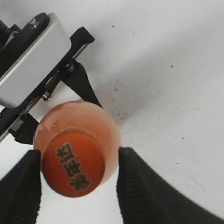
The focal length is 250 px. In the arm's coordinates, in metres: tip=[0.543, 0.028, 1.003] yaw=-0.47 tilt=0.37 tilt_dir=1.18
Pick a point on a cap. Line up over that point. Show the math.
Cap: at (73, 165)
Spot straight below the gripper: (79, 168)
Error right in the image ≈ -0.002 m
Error up in the image ≈ 0.004 m
Image right, in the arm's axes = (cos(yaw), sin(yaw)) = (cos(-0.47), sin(-0.47)) = (0.892, -0.453)
Image up, in the arm's axes = (-sin(yaw), cos(yaw)) = (0.453, 0.892)
Move = error right × image right + error up × image up = -0.002 × (0.892, -0.453) + 0.004 × (0.453, 0.892) = (0.000, 0.004) m
New position = tip + move = (0.543, 0.028) + (0.000, 0.004) = (0.543, 0.032) m
Distance to move = √(0.000² + 0.004²) = 0.004 m
Lined up to begin with (within 0.02 m)? 0.004 < 0.02, so yes
